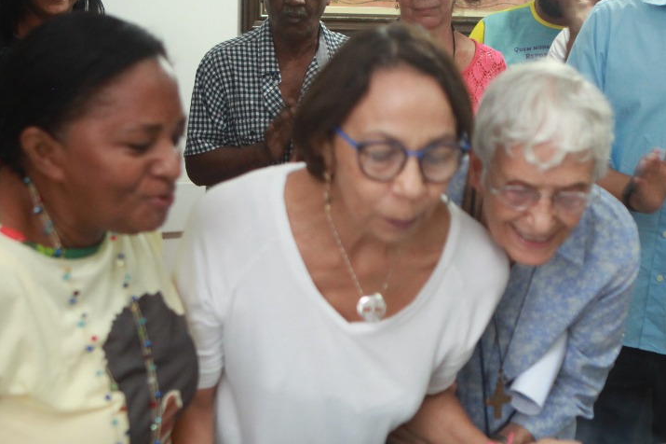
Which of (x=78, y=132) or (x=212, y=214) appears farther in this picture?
(x=212, y=214)

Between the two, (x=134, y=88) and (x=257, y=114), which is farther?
(x=257, y=114)

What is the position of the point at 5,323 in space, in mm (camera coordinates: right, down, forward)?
(-424, 132, 1514)

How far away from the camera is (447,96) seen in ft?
5.73

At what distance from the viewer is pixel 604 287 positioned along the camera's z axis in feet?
6.62

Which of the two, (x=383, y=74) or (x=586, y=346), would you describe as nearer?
(x=383, y=74)

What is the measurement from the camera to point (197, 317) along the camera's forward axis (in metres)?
1.83

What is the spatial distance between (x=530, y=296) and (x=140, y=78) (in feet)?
2.80

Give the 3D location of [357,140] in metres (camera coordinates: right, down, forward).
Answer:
(0.04, -0.12, 1.72)

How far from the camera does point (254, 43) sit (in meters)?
3.29

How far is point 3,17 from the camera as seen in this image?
3237mm

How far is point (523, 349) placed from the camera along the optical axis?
2050 millimetres

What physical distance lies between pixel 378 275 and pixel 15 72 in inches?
25.9

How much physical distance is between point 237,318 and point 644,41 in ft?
4.50

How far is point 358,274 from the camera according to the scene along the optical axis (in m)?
1.88

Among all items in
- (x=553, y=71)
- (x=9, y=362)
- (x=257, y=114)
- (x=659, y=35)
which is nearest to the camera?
(x=9, y=362)

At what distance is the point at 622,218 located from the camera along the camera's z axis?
81.4 inches

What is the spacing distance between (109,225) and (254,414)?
1.61 feet

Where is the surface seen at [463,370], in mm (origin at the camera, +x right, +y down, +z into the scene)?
(248, 282, 2135)

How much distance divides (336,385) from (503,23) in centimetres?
211

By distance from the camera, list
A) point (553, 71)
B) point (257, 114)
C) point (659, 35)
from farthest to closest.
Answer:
point (257, 114) → point (659, 35) → point (553, 71)

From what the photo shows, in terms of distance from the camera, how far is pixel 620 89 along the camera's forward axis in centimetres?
270

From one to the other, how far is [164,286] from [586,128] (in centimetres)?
71
